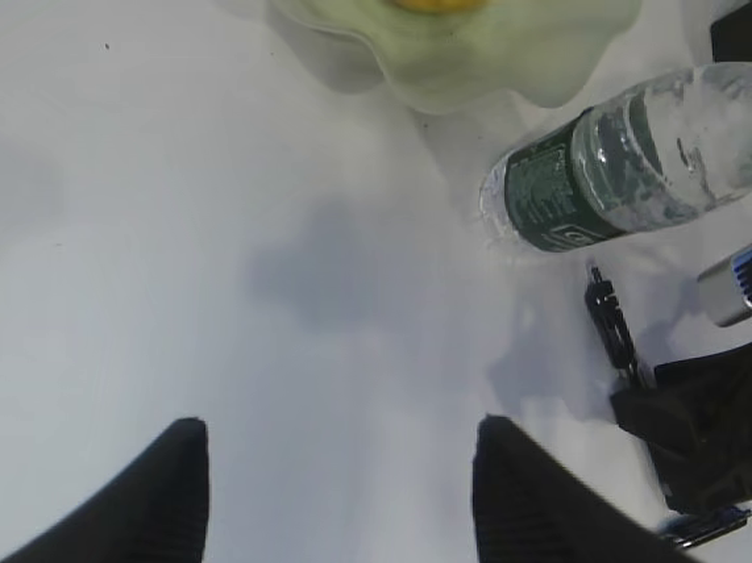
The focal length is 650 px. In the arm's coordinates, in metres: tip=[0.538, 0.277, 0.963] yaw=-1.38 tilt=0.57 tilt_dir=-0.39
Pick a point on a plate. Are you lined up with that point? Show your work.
Plate: at (476, 59)
Spot straight below the gripper: (202, 401)
Gap right in the picture ≈ 0.145 m
Gap up in the picture ≈ 0.184 m
Picture right, in the arm's axes = (cos(yaw), sin(yaw)) = (cos(-1.38), sin(-1.38)) = (0.190, -0.982)
Picture up, in the arm's axes = (-sin(yaw), cos(yaw)) = (0.982, 0.190)
Move = gap right × picture right + gap up × picture up = 0.145 × (0.190, -0.982) + 0.184 × (0.982, 0.190) = (0.208, -0.107) m
Goal = tip + move = (0.538, 0.277) + (0.208, -0.107) = (0.746, 0.170) m
Distance to move = √(0.208² + (-0.107)²) = 0.234 m
Lined up (within 0.02 m)? 0.234 ≥ 0.02, so no
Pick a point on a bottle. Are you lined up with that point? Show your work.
Bottle: at (620, 163)
Spot straight below the gripper: (202, 401)
Gap right in the picture ≈ 0.150 m
Gap up in the picture ≈ 0.098 m
Picture right, in the arm's axes = (cos(yaw), sin(yaw)) = (cos(-1.38), sin(-1.38)) = (0.190, -0.982)
Picture up, in the arm's axes = (-sin(yaw), cos(yaw)) = (0.982, 0.190)
Move = gap right × picture right + gap up × picture up = 0.150 × (0.190, -0.982) + 0.098 × (0.982, 0.190) = (0.125, -0.129) m
Goal = tip + move = (0.538, 0.277) + (0.125, -0.129) = (0.663, 0.148) m
Distance to move = √(0.125² + (-0.129)²) = 0.180 m
Lined up (within 0.02 m)? 0.180 ≥ 0.02, so no
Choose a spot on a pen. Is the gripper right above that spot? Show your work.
Pen: at (610, 322)
Spot straight below the gripper: (202, 401)
Gap right in the picture ≈ 0.225 m
Gap up in the picture ≈ 0.041 m
Picture right, in the arm's axes = (cos(yaw), sin(yaw)) = (cos(-1.38), sin(-1.38)) = (0.190, -0.982)
Picture up, in the arm's axes = (-sin(yaw), cos(yaw)) = (0.982, 0.190)
Move = gap right × picture right + gap up × picture up = 0.225 × (0.190, -0.982) + 0.041 × (0.982, 0.190) = (0.083, -0.213) m
Goal = tip + move = (0.538, 0.277) + (0.083, -0.213) = (0.621, 0.064) m
Distance to move = √(0.083² + (-0.213)²) = 0.229 m
Lined up (within 0.02 m)? 0.229 ≥ 0.02, so no
